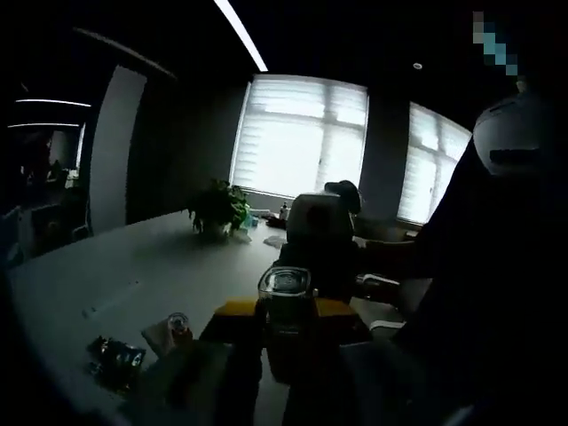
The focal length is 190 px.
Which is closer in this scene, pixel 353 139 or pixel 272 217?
pixel 272 217

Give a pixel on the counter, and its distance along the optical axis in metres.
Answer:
(133, 266), 0.563 metres

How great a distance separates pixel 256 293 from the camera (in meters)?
0.647

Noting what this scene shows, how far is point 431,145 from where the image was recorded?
2080 millimetres

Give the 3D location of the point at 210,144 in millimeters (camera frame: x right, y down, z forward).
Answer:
(-1141, -1024, 2490)

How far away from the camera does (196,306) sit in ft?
1.622

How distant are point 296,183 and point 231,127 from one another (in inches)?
49.53

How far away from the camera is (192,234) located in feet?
3.473

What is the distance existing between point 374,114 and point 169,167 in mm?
3266

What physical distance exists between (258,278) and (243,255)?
222 mm

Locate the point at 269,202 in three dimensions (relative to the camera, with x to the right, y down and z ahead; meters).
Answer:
(-0.249, -0.142, 2.555)

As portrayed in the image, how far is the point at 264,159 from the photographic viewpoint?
2521 mm

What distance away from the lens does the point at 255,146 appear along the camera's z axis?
2507 millimetres

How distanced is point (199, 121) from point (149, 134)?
1.005 meters

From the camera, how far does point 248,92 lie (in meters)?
2.344

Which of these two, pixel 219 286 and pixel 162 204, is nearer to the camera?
pixel 219 286

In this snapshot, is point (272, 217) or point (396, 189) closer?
point (272, 217)

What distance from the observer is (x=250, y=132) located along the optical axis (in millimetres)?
2480

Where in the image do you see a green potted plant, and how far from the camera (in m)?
(217,209), 1.018 m
